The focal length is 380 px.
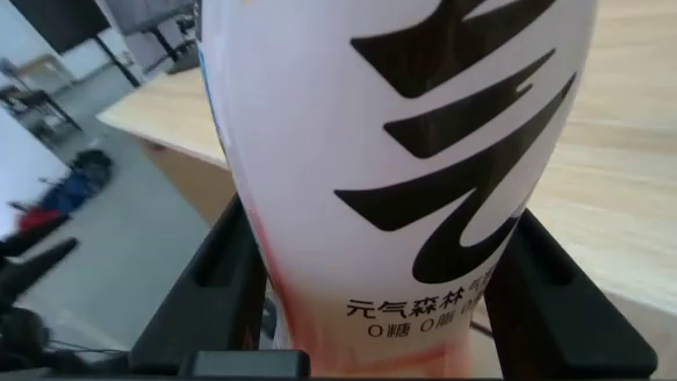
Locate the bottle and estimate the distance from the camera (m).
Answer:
[402,152], 0.057 m

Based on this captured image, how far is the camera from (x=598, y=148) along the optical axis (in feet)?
0.848

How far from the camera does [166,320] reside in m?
0.072

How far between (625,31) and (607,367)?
0.380 meters

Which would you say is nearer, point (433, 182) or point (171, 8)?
point (433, 182)

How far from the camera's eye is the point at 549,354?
6.9cm

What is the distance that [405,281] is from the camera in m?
0.072

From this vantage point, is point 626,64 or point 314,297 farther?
point 626,64

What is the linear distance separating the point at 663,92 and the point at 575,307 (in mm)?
284

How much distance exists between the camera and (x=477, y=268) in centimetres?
7.7

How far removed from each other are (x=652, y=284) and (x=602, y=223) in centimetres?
4.3

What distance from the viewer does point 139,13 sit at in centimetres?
93.4

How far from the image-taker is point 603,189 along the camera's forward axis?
0.775 feet

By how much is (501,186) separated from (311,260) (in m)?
0.037

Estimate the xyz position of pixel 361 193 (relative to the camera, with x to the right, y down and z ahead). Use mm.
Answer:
(4, 1, 61)

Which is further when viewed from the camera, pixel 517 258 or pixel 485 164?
pixel 517 258

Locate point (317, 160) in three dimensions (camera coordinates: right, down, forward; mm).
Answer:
(-3, -5, 59)

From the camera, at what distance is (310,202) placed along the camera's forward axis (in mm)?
64
